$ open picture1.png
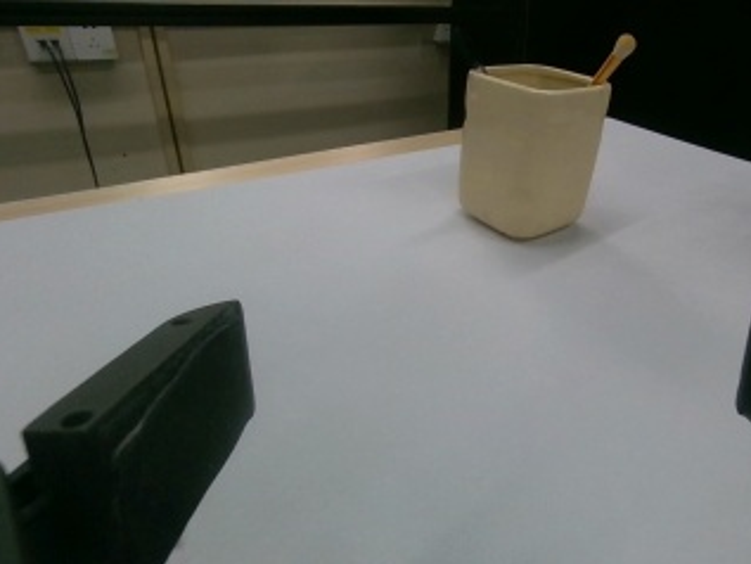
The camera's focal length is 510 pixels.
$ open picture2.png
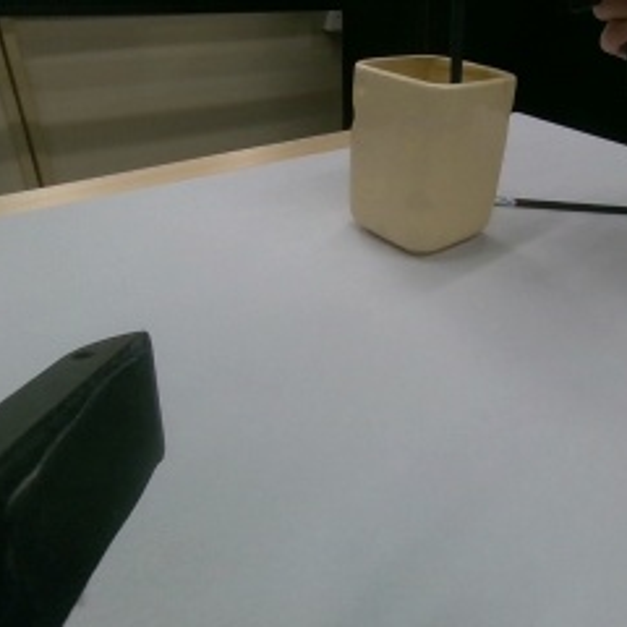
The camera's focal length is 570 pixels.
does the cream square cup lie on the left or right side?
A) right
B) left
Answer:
A)
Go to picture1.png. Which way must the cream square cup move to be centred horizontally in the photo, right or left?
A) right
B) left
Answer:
B)
